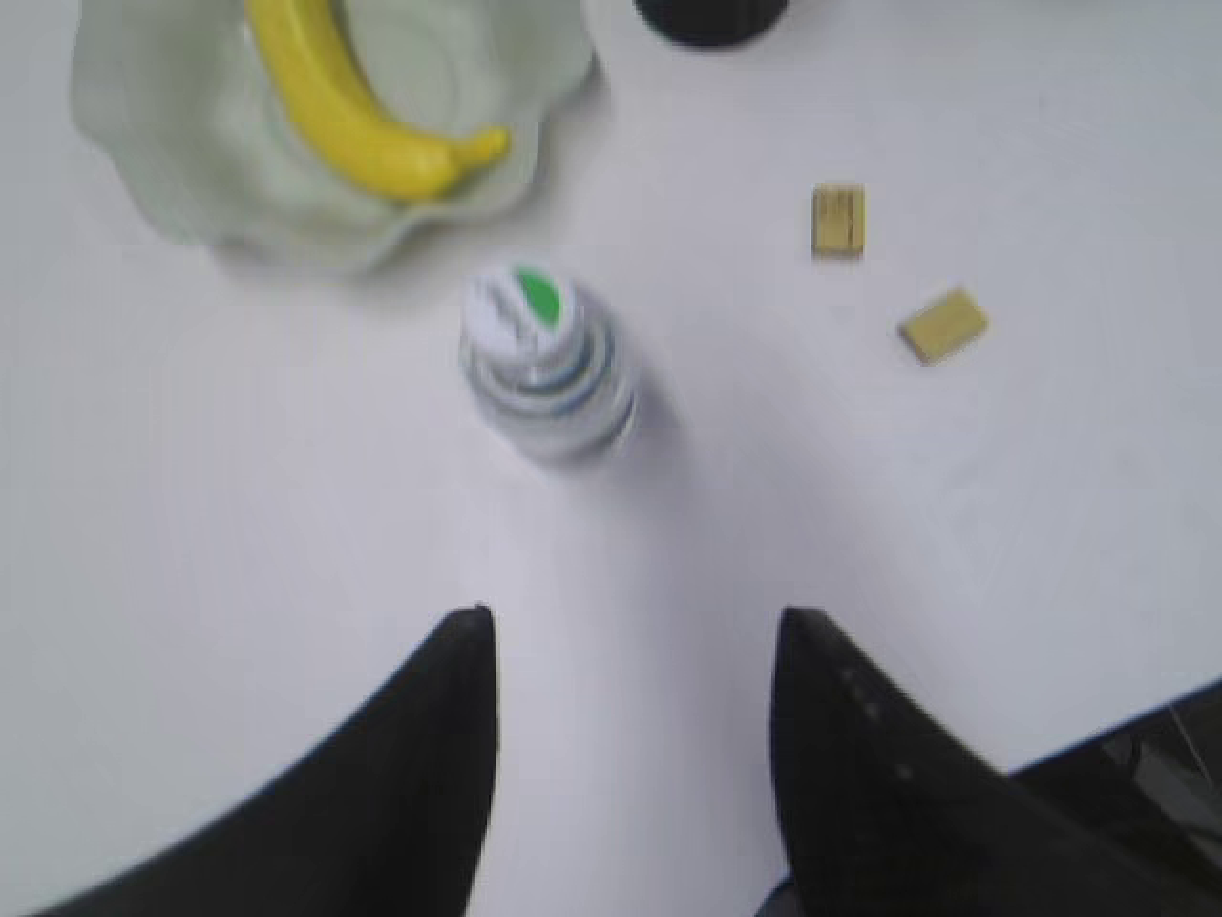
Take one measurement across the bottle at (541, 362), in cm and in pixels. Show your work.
True size ≈ 4.6 cm
Opposite edges: (473, 394), (614, 329)
Size in pixels = √((614 - 473)² + (394 - 329)²) = 155 px
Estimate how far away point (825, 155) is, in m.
0.423
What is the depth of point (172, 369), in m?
0.417
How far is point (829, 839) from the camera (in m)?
0.093
